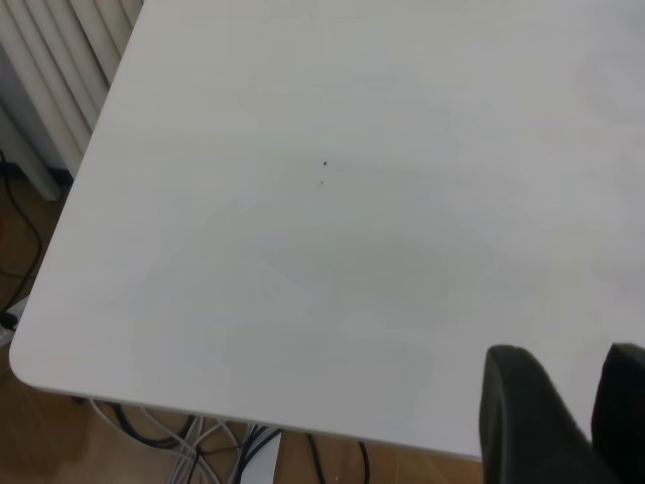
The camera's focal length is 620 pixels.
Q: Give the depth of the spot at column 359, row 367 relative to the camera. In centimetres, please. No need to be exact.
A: 48
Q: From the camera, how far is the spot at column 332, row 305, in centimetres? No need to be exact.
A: 51
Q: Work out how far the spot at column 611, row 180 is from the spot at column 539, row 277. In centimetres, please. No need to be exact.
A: 12
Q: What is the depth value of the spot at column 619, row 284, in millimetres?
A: 507
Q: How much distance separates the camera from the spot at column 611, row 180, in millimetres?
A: 550
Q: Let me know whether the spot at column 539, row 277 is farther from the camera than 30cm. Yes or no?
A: Yes
